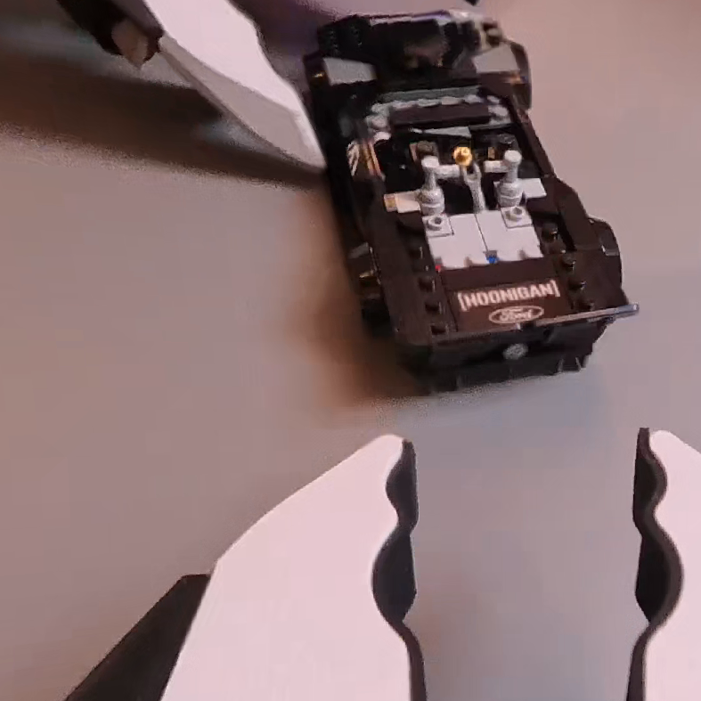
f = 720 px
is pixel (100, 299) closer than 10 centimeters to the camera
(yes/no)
No
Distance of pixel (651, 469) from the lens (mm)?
Roughly 109 millimeters from the viewpoint.
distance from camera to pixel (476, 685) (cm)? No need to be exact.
I'd estimate 15 centimeters.
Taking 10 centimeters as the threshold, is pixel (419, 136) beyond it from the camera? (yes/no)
Yes
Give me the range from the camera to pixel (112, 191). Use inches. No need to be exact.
Its depth is about 11 inches.
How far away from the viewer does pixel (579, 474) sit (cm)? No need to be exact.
Approximately 19 centimeters.
